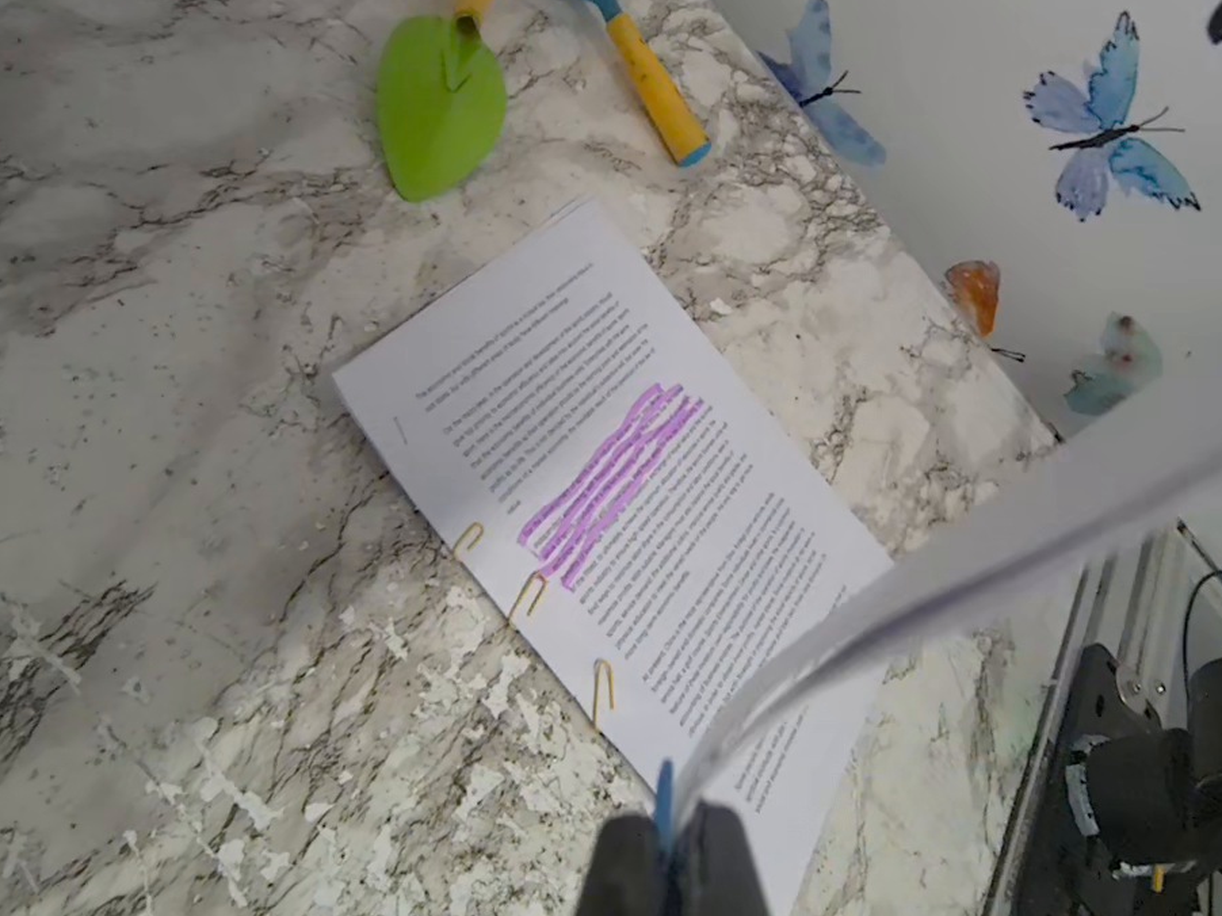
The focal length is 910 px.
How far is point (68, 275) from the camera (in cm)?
35.5
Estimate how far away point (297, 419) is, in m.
0.38
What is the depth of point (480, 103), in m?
0.50
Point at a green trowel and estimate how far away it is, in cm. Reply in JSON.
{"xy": [439, 103], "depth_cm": 47.8}
